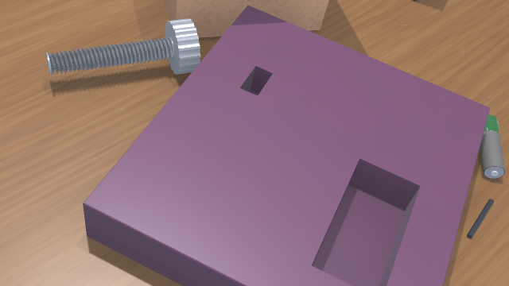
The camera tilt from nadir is 40°.
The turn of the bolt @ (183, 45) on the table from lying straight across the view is 21°.
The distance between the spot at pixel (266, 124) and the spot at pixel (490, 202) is 164 mm.
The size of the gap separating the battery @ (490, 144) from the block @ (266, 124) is 5 mm.
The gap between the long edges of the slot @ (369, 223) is 40 mm.
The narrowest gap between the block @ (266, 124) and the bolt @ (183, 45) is 6 mm.
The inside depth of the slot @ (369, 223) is 24 mm.
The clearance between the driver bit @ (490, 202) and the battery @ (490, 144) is 19 mm.
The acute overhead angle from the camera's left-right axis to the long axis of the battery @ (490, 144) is 80°.
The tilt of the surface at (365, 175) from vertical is 0°.
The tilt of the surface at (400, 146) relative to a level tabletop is 0°.
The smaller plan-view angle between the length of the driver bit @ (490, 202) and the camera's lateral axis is 52°.
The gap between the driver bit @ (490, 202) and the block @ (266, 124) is 15 mm.
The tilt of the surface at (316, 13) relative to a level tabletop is 90°.
